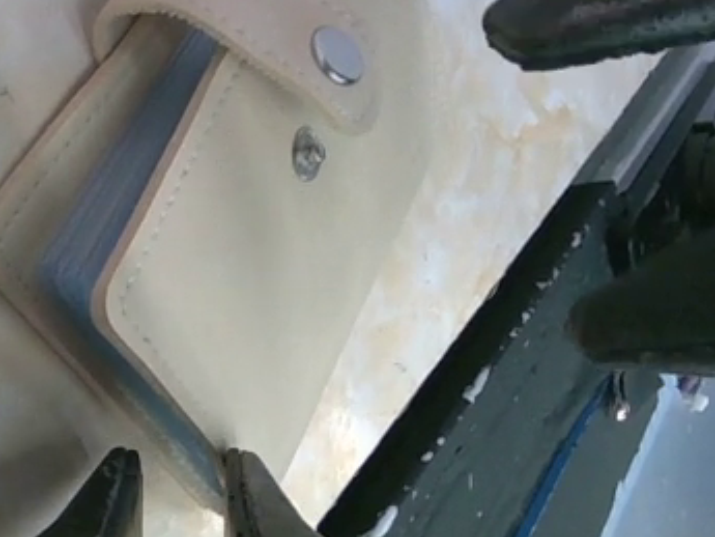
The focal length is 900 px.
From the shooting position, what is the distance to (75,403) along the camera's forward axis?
0.470 feet

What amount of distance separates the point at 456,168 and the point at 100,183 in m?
0.142

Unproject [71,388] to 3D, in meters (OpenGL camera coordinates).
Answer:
(-0.047, -0.020, -0.143)

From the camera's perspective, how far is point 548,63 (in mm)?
122

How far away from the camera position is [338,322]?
17.6 cm

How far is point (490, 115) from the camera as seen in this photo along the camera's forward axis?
0.937ft

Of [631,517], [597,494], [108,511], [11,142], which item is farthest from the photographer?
[631,517]

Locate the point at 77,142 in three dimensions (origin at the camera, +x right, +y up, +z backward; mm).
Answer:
(-46, 21, -143)

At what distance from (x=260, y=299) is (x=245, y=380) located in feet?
0.045

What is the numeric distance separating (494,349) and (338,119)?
0.165m

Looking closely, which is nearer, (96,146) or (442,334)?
(96,146)

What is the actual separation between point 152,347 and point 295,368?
0.040 metres

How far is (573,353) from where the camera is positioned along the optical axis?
0.346 metres

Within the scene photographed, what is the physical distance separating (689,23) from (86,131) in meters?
0.087

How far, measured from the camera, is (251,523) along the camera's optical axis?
11.0 cm

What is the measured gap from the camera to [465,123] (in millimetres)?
271

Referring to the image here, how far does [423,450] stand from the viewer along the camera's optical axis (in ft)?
0.834

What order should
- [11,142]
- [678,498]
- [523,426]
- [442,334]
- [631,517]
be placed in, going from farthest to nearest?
[678,498] > [631,517] > [523,426] > [442,334] > [11,142]

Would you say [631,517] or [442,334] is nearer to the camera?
[442,334]

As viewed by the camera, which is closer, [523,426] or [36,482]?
[36,482]

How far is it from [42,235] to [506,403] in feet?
0.633

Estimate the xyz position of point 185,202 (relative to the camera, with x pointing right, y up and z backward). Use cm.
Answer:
(-2.6, 1.0, -13.1)

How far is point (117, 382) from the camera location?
0.148m
